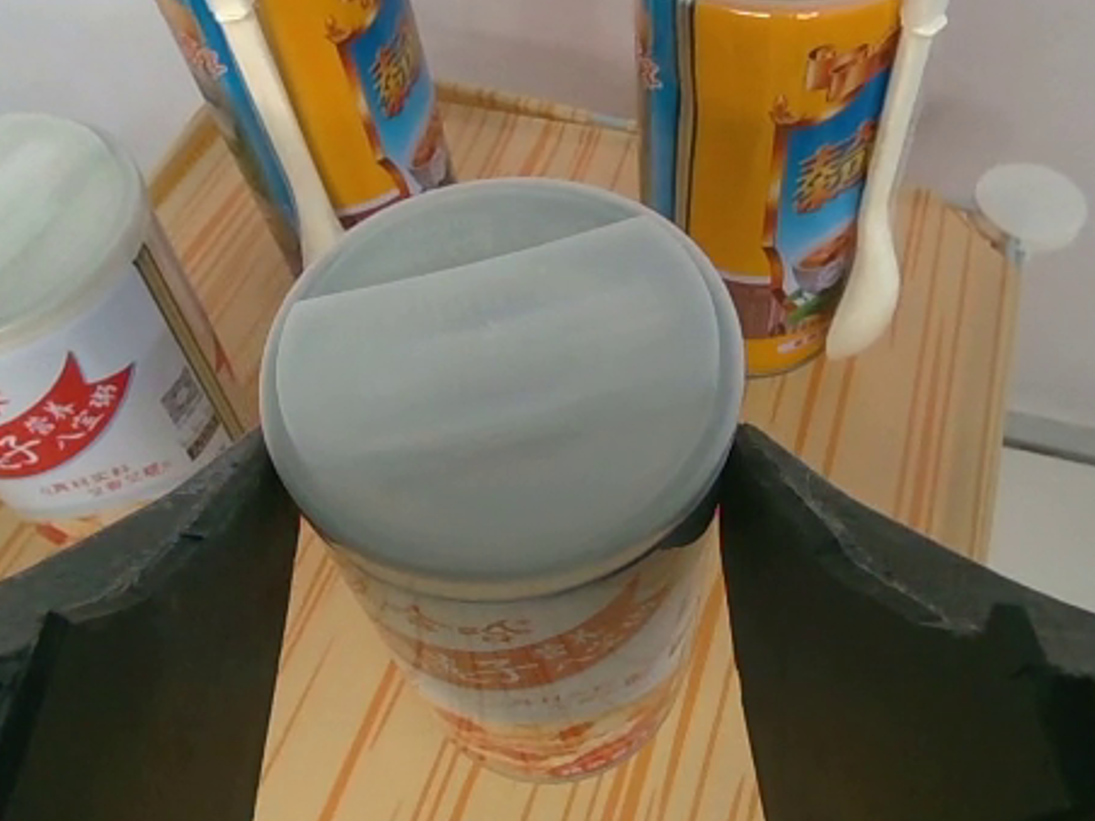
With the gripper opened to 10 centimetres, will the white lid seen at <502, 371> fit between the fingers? yes
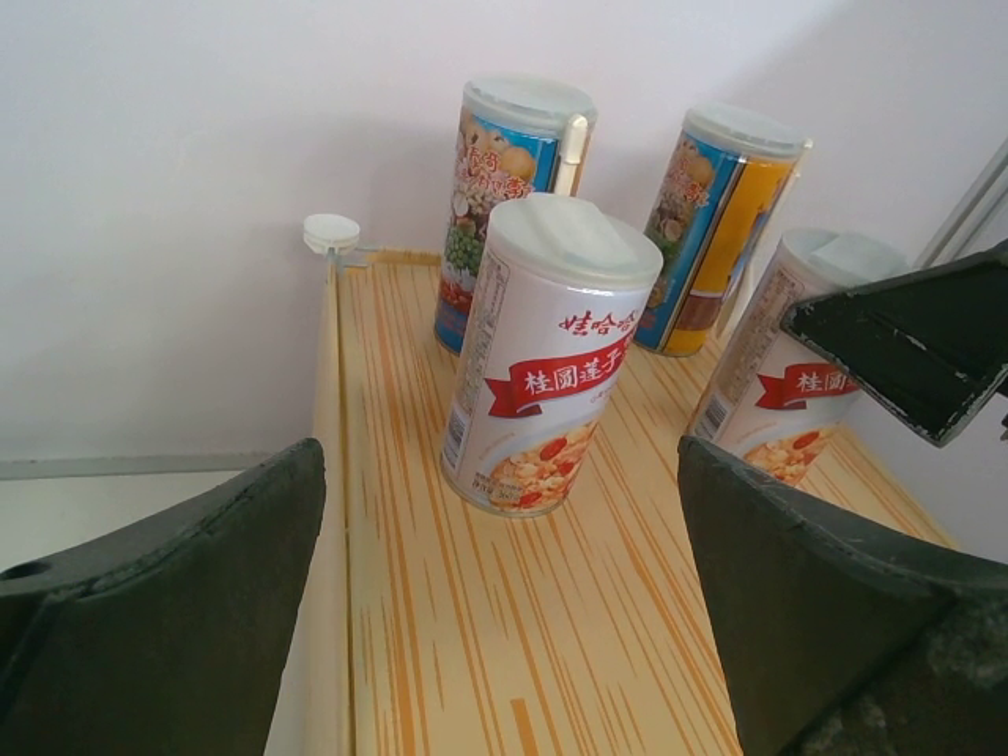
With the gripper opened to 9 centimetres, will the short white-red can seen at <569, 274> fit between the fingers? yes
